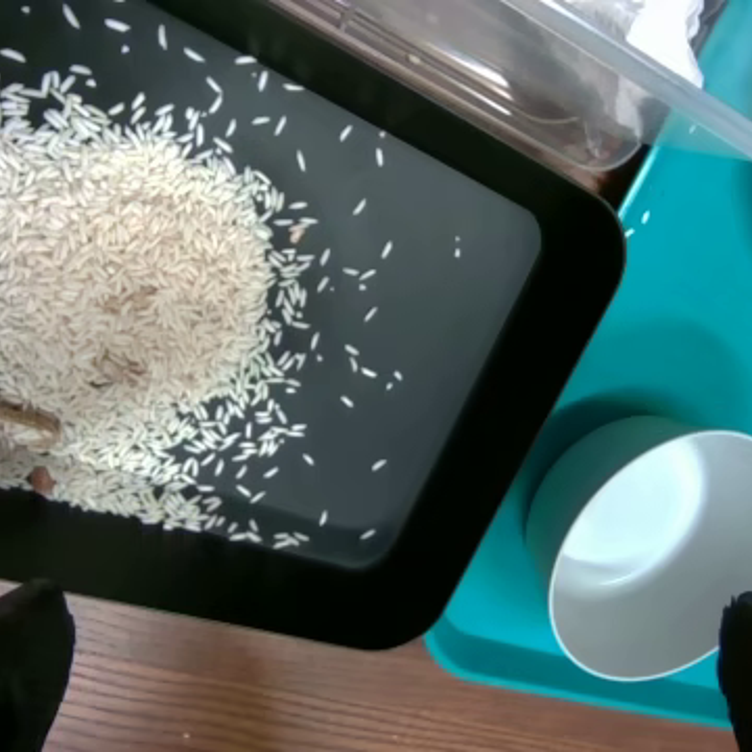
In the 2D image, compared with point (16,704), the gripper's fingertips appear higher.
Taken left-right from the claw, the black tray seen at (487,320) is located 3.6 centimetres right.
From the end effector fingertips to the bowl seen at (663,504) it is 26.8 centimetres.
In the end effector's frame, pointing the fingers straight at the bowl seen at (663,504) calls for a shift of 12.8 centimetres right and 12.8 centimetres down.
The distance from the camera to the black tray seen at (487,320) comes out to 27.3 centimetres.
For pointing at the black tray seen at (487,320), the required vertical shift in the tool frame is down.
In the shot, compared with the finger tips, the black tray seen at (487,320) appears higher.
